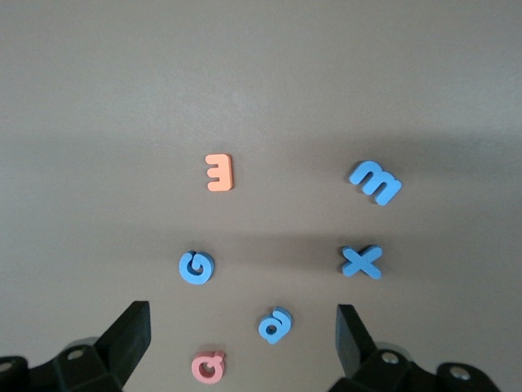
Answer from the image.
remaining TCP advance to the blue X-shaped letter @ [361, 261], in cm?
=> Roughly 10.8 cm.
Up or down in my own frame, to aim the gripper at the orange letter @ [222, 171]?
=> Move the gripper up.
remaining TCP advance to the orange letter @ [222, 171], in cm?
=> Roughly 11.6 cm.
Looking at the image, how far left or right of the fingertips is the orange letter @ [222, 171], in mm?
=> Maybe 26 mm to the left.
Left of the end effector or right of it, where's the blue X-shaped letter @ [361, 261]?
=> I'd say right.
